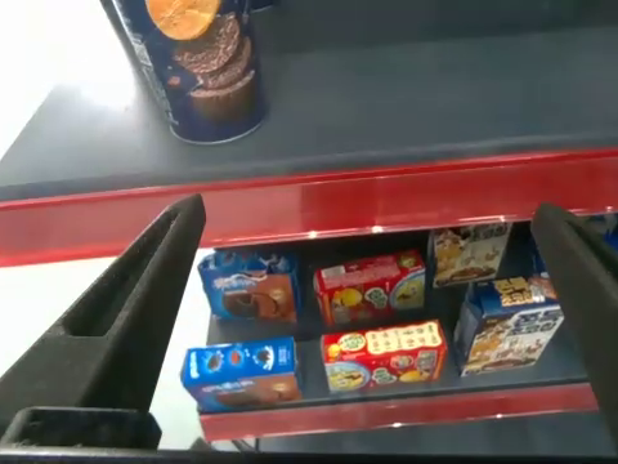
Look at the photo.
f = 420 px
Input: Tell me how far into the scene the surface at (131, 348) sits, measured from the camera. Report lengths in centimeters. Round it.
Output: 9
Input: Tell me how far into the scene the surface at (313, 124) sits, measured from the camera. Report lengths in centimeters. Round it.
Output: 26
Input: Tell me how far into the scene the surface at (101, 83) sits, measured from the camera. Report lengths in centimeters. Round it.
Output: 32
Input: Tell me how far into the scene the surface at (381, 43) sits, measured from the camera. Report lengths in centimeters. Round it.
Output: 33
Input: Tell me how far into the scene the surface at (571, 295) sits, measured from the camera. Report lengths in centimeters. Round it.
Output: 10
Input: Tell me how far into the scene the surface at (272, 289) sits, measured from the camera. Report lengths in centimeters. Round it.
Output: 57
